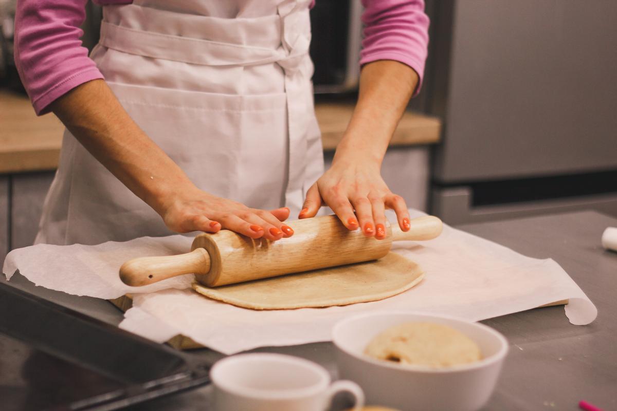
Which is closest to the camera between the dough disc at column 322, row 285 and the ball of dough in bowl at column 423, row 346? Answer in a sentence. Out of the dough disc at column 322, row 285 and the ball of dough in bowl at column 423, row 346, closest to the camera is the ball of dough in bowl.
Give me the depth of the wooden rolling pin at column 275, row 255. Answer in a sentence. The distance between the lens and the wooden rolling pin at column 275, row 255 is 137 centimeters.
Kindly provide the distance between the ball of dough in bowl at column 423, row 346 and the dough disc at column 322, row 285. Answer in a sentence. A string stretched from the ball of dough in bowl at column 423, row 346 to the dough disc at column 322, row 285 would measure 34 centimeters.
What is the distance between the camera and pixel column 273, row 27? Answer in a sentence. In this image, the depth of pixel column 273, row 27 is roughly 164 centimeters.
